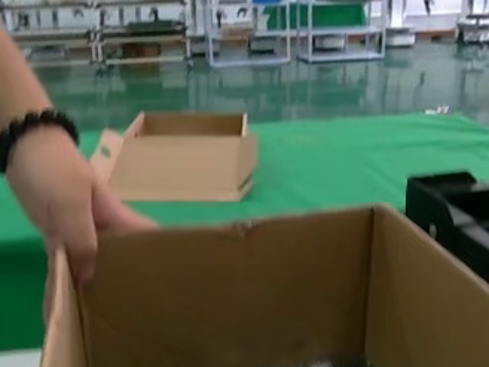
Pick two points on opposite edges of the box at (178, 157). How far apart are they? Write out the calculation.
Real size ~ 28.9 cm
Edge pixels: (95, 157), (256, 157)
Size in pixels = 256 - 95 = 161 px
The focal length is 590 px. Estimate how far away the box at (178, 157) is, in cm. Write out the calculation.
Distance = focal length * real size / size in pixels = 590 * 28.9 / 161 = 105.9 cm
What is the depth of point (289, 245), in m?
0.446
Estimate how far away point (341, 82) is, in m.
6.211
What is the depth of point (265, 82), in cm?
636.7
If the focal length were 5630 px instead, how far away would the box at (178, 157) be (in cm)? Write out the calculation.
Distance = focal length * real size / size in pixels = 5630 * 28.9 / 161 = 1010.6 cm
